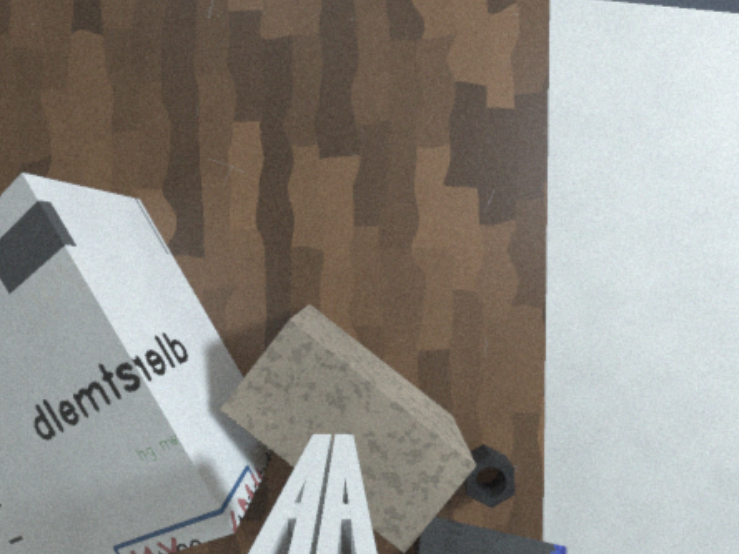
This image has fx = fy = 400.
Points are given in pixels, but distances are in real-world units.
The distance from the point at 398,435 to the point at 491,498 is 6cm.
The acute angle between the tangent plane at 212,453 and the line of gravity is 0°.
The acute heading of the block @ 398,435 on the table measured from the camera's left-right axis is 38°.
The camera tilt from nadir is 4°.
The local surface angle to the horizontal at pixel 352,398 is 0°.
